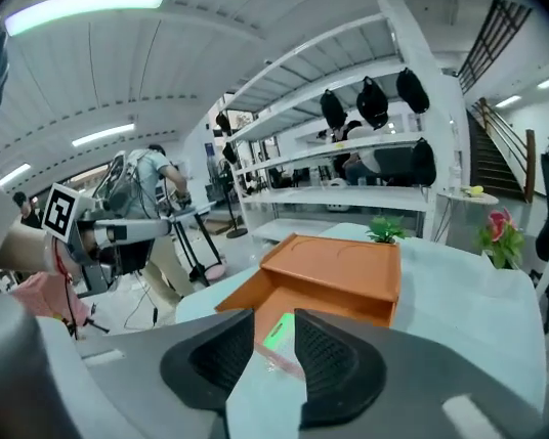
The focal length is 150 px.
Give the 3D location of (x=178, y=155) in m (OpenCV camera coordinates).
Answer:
(-2.883, -1.997, 4.106)

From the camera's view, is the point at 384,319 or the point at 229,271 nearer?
the point at 384,319

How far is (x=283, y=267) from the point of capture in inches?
10.81

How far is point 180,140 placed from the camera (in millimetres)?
4124

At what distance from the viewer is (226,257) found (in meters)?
1.952

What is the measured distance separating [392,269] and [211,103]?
12.575 feet

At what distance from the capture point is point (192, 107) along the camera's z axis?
110.58 inches

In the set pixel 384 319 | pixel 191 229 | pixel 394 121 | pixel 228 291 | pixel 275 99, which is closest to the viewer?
pixel 384 319

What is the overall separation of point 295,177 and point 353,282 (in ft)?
8.937

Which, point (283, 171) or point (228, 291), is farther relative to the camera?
point (283, 171)

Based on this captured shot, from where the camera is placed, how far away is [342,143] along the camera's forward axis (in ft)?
3.154

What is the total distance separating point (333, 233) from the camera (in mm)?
522

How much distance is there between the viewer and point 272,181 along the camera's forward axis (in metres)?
2.884

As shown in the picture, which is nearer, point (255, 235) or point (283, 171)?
point (255, 235)

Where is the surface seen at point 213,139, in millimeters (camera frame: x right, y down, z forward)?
(-2093, -2797, 4890)

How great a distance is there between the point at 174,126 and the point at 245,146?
313.5 cm

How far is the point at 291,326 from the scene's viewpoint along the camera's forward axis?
211mm

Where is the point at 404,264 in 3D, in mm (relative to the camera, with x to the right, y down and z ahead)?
(305, 101, 293)

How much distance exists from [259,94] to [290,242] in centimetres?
189.1

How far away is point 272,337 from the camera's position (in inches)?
7.86

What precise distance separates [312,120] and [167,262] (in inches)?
77.92

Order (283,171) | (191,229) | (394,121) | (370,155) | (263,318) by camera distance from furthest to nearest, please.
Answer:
(394,121)
(191,229)
(283,171)
(370,155)
(263,318)

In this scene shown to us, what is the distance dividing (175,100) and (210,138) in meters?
2.523
